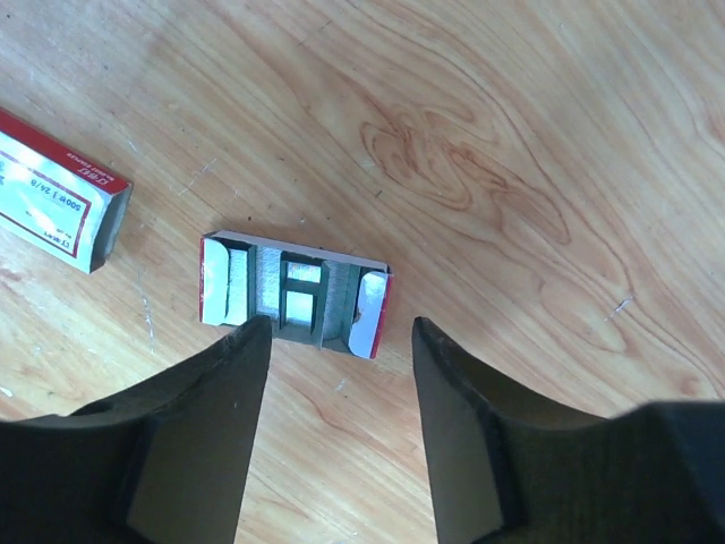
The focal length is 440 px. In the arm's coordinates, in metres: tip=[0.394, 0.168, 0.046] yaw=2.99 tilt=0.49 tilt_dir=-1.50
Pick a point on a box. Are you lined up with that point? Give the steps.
Box: pixel (64, 203)
Spot straight below the gripper: (348, 299)
Offset right in the picture ≈ -0.105 m
Offset up in the picture ≈ 0.036 m
Picture right, in the arm's axes = (cos(yaw), sin(yaw)) = (cos(2.99), sin(2.99)) = (-0.989, 0.151)
Picture up, in the arm's axes = (-sin(yaw), cos(yaw)) = (-0.151, -0.989)
Move = offset right × picture right + offset up × picture up = -0.105 × (-0.989, 0.151) + 0.036 × (-0.151, -0.989) = (0.098, -0.051) m
New position = tip + move = (0.394, 0.168) + (0.098, -0.051) = (0.492, 0.117) m
Length of the move = √(0.098² + (-0.051)²) = 0.110 m
Lined up (within 0.02 m)? 0.110 ≥ 0.02, so no
